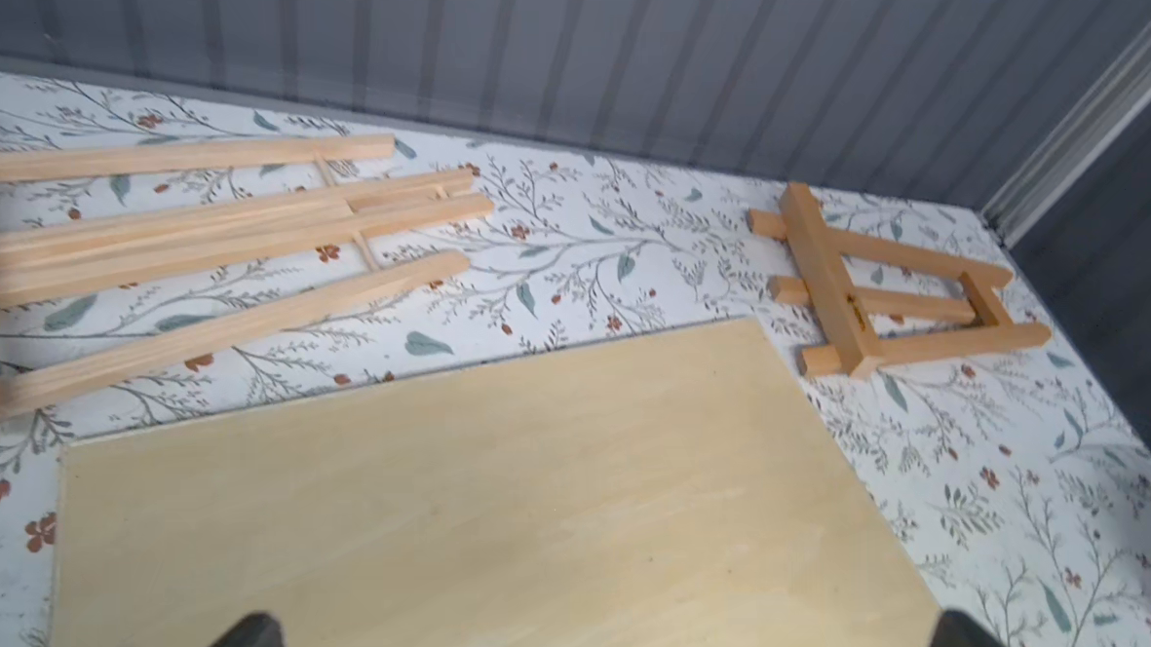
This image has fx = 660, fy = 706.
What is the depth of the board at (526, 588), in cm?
36.0
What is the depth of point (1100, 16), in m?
0.644
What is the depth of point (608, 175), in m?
0.615
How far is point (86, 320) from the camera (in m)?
0.381
